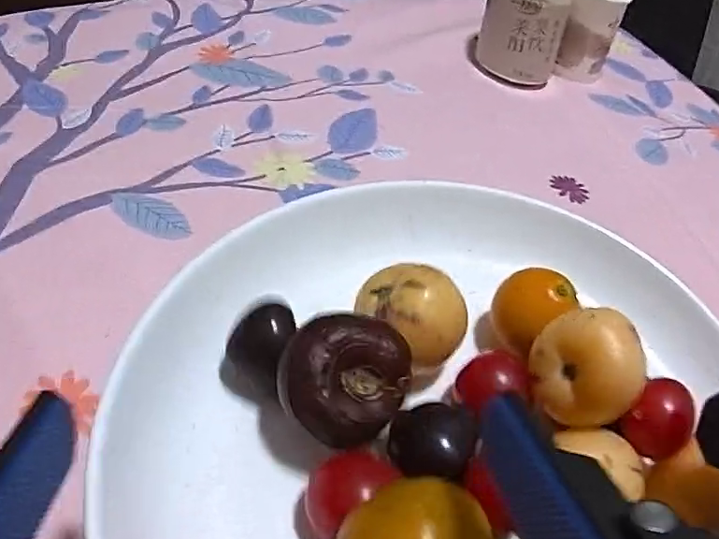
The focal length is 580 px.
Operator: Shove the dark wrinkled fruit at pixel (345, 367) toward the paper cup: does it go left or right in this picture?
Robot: right
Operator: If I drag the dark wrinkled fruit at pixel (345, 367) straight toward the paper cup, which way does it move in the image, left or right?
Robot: right
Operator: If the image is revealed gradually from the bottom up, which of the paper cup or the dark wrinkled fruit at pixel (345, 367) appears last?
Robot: the paper cup
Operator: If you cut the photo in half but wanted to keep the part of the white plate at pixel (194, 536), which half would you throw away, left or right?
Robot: right
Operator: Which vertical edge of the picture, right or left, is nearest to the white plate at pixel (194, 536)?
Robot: left
